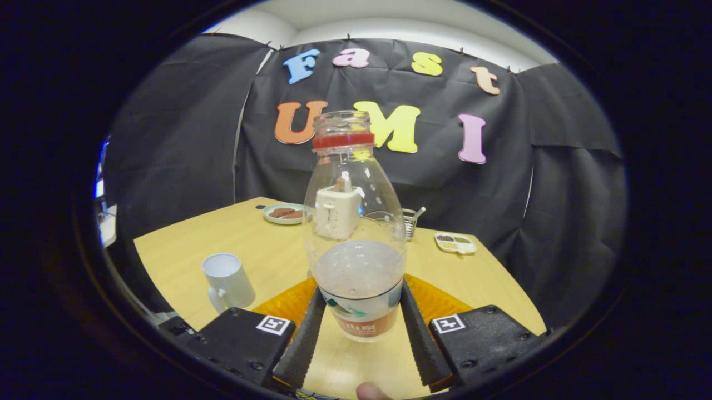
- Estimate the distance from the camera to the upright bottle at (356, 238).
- 9.0 cm
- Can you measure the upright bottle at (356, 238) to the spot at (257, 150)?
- 118.1 cm
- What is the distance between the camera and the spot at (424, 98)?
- 77.8 cm
